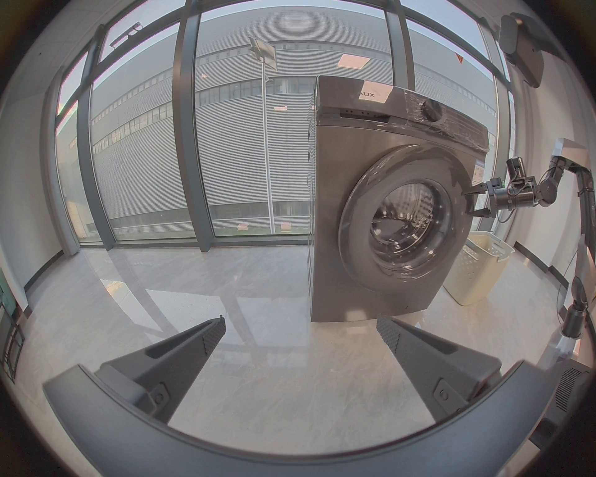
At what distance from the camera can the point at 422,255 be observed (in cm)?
48.0

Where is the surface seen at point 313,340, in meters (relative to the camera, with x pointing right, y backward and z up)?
(0.064, -0.583, -0.414)

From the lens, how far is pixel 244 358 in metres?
0.508

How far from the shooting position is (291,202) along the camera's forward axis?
1.165m

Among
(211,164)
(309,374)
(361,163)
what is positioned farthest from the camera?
(211,164)

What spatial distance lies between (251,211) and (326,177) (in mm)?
935

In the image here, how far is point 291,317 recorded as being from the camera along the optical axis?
0.684m

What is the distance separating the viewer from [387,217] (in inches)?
17.53

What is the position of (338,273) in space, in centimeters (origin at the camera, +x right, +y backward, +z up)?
(13.1, -50.0, -11.2)

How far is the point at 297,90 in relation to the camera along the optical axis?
792 mm

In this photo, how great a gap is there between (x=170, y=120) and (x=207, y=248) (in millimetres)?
1021

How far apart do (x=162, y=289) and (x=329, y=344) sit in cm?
99.2

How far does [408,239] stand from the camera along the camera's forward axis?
522 mm

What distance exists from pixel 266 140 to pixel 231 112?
315 millimetres

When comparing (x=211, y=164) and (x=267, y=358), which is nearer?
(x=267, y=358)

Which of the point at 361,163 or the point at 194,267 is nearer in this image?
the point at 361,163

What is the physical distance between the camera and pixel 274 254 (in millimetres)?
1138

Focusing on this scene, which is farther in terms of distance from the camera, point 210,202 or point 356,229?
point 210,202

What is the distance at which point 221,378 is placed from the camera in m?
0.427

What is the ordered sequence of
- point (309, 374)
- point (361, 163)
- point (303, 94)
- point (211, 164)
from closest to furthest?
point (361, 163), point (309, 374), point (303, 94), point (211, 164)

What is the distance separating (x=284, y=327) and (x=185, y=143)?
1209 millimetres

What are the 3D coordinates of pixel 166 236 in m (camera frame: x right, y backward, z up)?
(-1.253, -1.270, 0.016)

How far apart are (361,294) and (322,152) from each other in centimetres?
48.9
